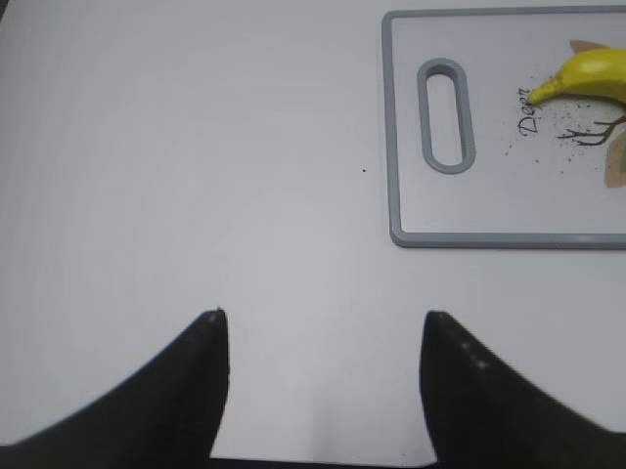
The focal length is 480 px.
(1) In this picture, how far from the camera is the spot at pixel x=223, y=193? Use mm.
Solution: 377 mm
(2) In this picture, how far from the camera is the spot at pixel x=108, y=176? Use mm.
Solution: 389 mm
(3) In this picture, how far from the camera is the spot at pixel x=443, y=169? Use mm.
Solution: 368 mm
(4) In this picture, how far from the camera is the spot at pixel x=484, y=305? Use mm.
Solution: 332 mm
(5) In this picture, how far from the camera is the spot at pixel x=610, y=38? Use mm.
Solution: 415 mm
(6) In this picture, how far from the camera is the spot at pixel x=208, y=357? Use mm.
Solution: 104 mm
